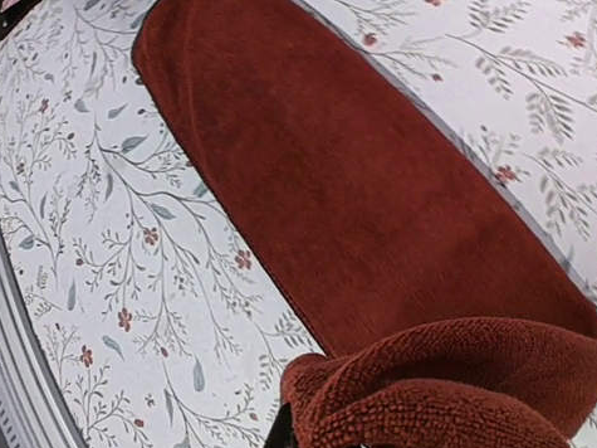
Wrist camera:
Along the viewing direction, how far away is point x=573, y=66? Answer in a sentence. The range from the camera to point x=573, y=66 is 229 millimeters.
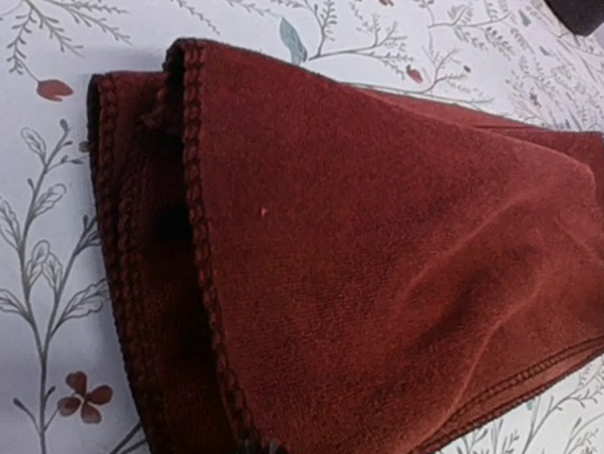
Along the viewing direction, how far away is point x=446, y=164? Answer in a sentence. The range from the camera to point x=446, y=164 is 170 millimeters.
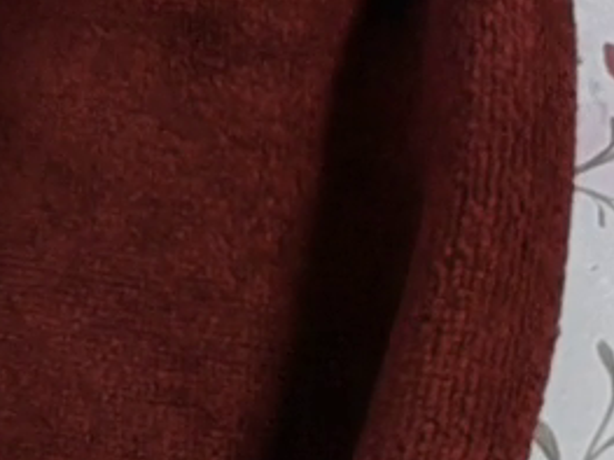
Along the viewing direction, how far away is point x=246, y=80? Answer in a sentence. The range from the camera to point x=246, y=80 is 121 millimeters.
